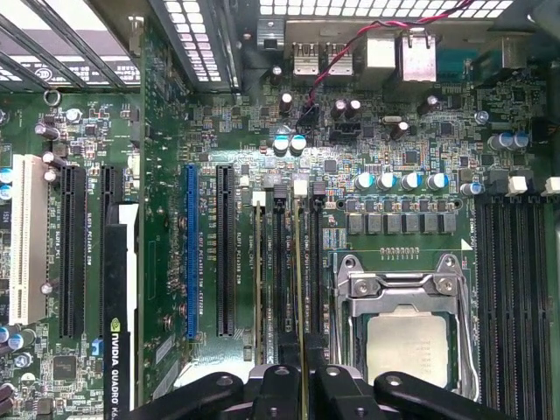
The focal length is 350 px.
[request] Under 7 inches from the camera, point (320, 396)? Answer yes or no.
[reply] Yes.
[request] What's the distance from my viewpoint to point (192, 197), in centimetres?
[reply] Around 18.3 centimetres.
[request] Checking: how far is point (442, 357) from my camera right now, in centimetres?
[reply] Around 18.3 centimetres.
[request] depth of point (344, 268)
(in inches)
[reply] Around 7.5 inches.
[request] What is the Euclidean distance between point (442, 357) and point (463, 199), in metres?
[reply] Around 0.088 metres.
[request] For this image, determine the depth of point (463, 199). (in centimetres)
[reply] Around 19.5 centimetres.
